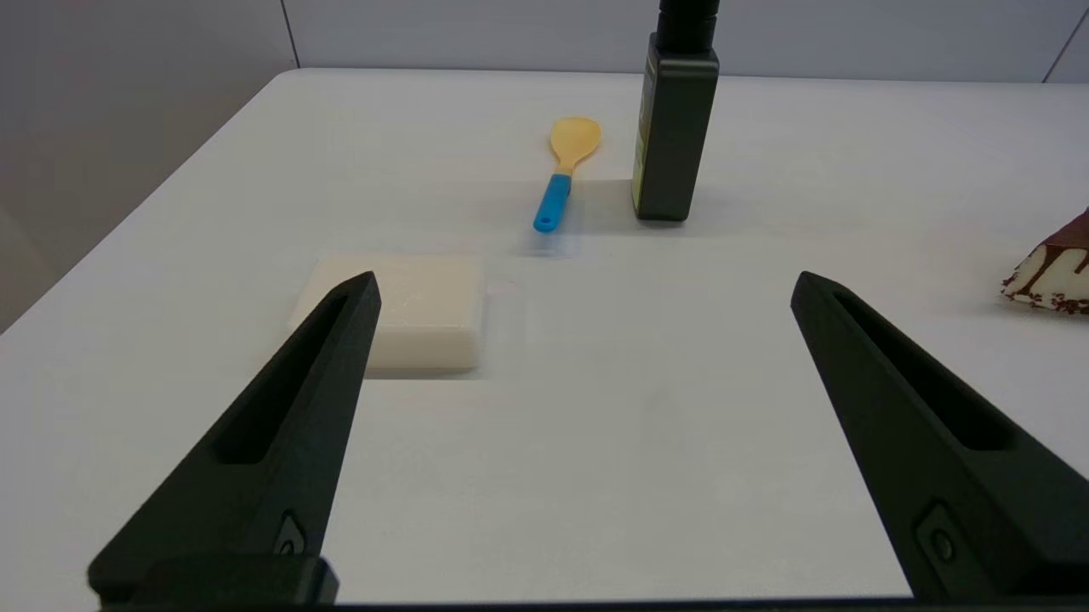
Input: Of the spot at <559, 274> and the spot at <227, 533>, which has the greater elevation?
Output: the spot at <227, 533>
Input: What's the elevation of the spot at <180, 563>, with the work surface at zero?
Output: 13.2 centimetres
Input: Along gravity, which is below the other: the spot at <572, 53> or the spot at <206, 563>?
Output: the spot at <572, 53>
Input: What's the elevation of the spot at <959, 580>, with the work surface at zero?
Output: 11.9 centimetres
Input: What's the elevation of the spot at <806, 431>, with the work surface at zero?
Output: 0.0 centimetres
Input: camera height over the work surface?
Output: 19.1 centimetres
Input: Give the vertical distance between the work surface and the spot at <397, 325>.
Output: 2.6 centimetres
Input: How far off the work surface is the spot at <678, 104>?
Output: 8.0 centimetres
